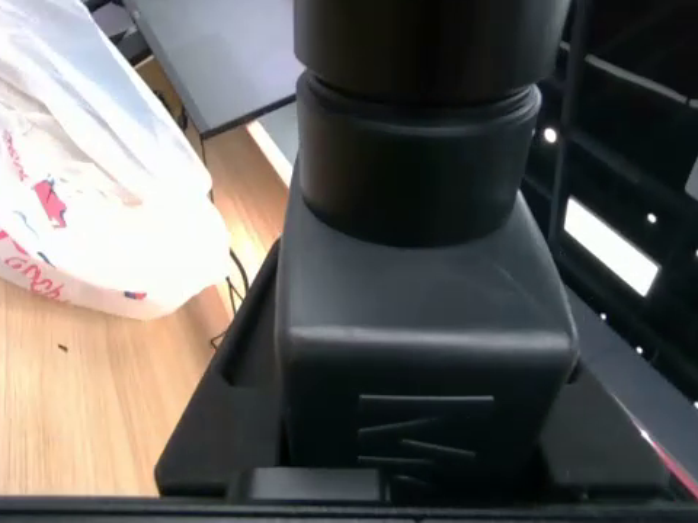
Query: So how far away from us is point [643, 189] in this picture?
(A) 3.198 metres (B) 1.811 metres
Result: A
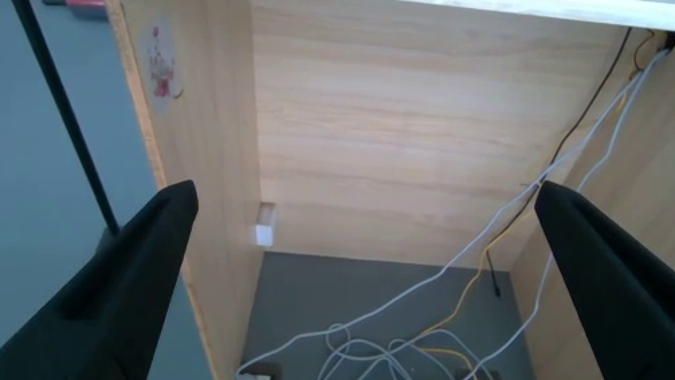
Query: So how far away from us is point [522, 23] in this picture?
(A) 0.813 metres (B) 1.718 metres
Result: A
